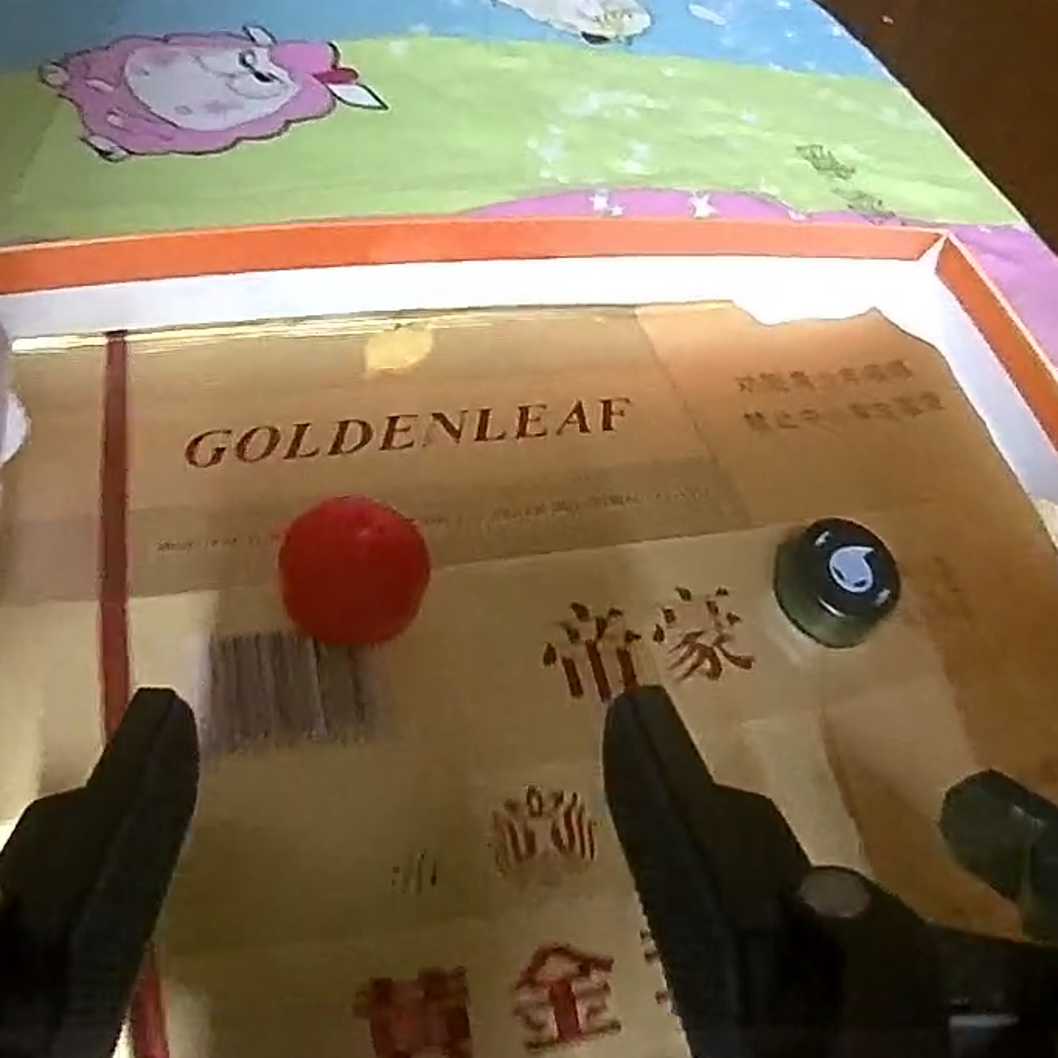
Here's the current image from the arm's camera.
**Name the side of the white drop logo where the red bottle cap seen at (353, 569) isn't, left or right.**
right

**If a cursor moved straight across the picture from left to right, would it pass the red bottle cap seen at (353, 569) before the white drop logo?**
yes

